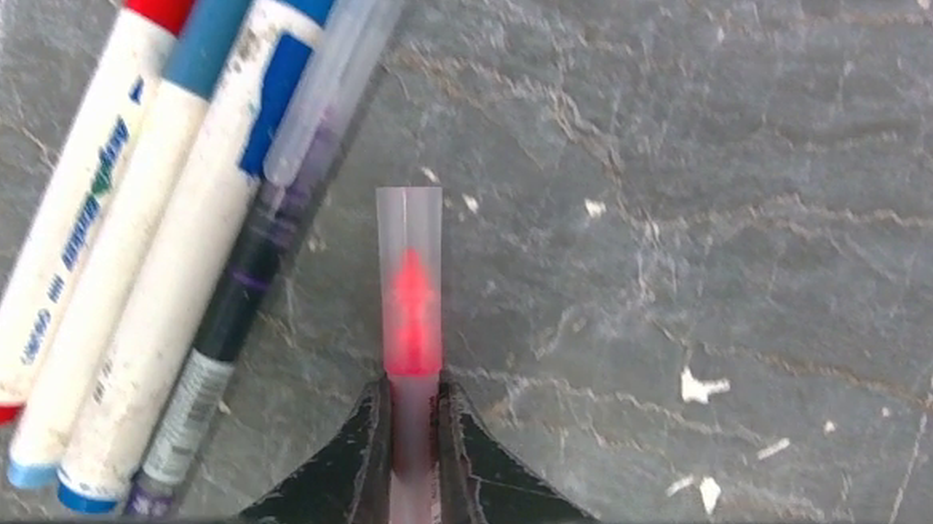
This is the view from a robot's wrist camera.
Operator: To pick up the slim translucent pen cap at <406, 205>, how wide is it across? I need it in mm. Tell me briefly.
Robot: Approximately 12 mm.
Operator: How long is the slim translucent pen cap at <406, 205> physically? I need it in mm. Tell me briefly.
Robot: around 39 mm
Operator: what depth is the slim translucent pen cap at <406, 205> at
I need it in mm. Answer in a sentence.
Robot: The camera is 143 mm from the slim translucent pen cap at <406, 205>.
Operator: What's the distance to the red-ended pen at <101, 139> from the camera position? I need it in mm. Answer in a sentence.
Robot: It's about 138 mm away.
